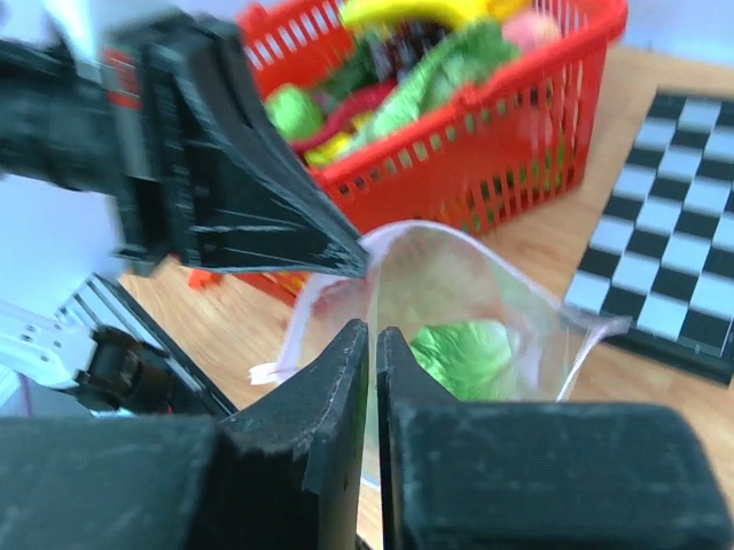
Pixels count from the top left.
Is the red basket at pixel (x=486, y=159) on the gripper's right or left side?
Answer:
Right
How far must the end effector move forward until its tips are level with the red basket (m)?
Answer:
0.313 meters
